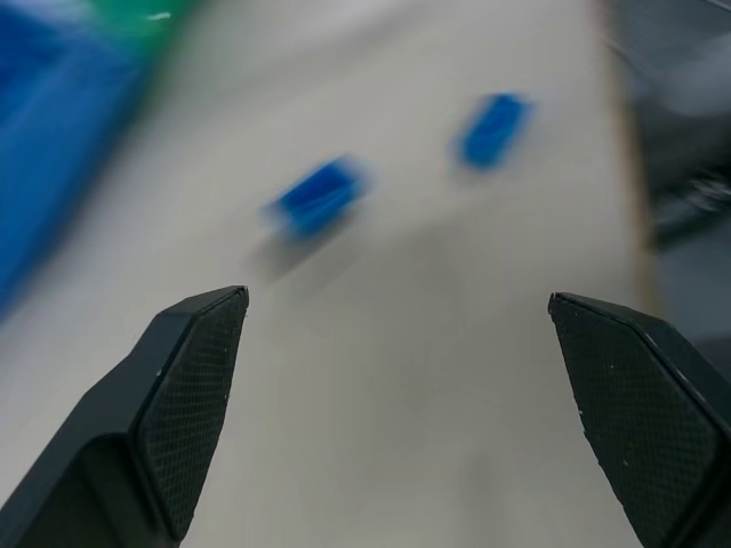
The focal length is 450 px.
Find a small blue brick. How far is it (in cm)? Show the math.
Pixel: (488, 137)
Endpoints: (476, 119), (512, 143)
Span in the image = √((512 - 476)² + (143 - 119)²) = 43 px
Real span ≈ 1.7 cm
Depth = focal length · real span / span in the image = 450 · 1.7 / 43 = 17.8 cm
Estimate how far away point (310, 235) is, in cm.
16.6
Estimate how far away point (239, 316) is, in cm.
9.7
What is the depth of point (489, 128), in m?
0.174
